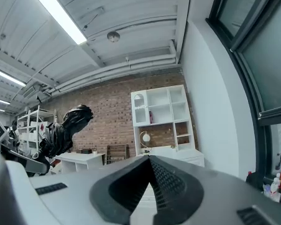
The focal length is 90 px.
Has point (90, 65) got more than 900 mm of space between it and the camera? yes
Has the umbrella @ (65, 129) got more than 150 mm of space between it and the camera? yes
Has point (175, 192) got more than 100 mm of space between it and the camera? no
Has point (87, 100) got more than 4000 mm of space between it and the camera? no
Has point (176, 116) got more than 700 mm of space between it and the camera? yes
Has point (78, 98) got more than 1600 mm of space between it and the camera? yes
